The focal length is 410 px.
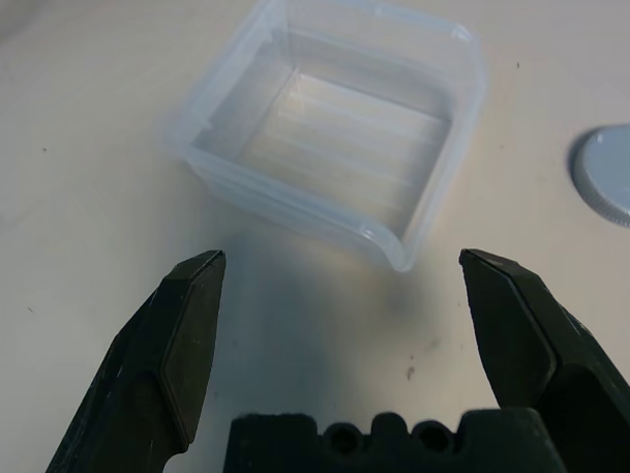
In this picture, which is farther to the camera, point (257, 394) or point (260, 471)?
point (257, 394)

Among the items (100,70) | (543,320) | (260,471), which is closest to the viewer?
(260,471)

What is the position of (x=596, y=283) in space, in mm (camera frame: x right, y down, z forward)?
(95, 16, 137)

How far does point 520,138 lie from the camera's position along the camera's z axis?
164 millimetres

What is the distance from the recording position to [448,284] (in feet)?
0.463

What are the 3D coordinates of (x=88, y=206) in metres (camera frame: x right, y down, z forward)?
(-0.096, -0.013, 0.171)

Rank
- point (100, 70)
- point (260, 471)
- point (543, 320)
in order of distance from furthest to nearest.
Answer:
1. point (100, 70)
2. point (543, 320)
3. point (260, 471)

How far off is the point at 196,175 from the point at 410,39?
0.112 metres

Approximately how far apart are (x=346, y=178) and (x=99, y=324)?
0.352 ft

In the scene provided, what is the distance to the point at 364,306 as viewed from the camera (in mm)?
141

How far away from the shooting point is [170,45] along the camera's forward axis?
0.211 metres

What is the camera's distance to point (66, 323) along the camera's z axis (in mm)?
149

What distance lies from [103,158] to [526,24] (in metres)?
0.206

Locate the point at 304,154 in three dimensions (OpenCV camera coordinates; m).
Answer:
(-0.004, -0.034, 0.169)

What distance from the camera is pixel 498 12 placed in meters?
0.198

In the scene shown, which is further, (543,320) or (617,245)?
(617,245)

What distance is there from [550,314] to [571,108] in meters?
0.123

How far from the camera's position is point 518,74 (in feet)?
0.588

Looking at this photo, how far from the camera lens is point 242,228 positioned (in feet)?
0.522

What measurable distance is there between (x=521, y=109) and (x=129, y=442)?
180mm

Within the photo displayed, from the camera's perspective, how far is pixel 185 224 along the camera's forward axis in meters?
0.162

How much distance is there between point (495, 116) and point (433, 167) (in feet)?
0.123
